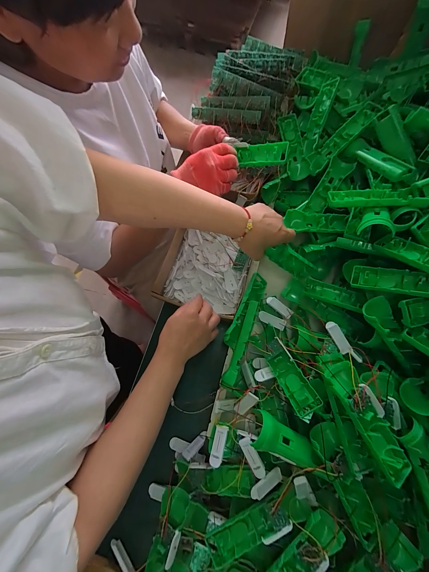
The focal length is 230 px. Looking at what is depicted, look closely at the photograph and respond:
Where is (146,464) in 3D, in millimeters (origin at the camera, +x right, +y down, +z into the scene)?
(-124, 328, 417)

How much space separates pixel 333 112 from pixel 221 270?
41.5 centimetres

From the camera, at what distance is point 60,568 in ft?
0.58

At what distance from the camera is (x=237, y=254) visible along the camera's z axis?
49.0 cm

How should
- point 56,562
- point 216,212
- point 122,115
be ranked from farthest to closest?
point 122,115, point 216,212, point 56,562

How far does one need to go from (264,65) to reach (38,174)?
0.57 m

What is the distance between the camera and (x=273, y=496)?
0.33 meters

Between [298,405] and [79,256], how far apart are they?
43.2cm

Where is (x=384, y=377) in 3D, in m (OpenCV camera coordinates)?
(0.253, 0.137, 0.339)

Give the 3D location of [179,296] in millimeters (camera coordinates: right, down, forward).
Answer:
(-75, 23, 487)

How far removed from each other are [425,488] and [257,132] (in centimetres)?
70.3

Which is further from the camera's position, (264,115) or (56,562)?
(264,115)

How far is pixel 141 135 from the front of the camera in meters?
0.41

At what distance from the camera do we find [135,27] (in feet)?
0.79

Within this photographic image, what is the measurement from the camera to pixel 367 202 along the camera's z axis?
376mm

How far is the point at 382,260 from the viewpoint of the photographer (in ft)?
1.27

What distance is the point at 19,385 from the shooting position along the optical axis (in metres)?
0.18

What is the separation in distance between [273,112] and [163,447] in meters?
0.75

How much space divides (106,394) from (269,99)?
0.64m

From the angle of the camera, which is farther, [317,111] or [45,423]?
[317,111]

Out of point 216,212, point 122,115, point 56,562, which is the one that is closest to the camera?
point 56,562

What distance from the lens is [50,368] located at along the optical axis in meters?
0.21

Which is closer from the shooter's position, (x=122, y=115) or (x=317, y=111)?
(x=122, y=115)
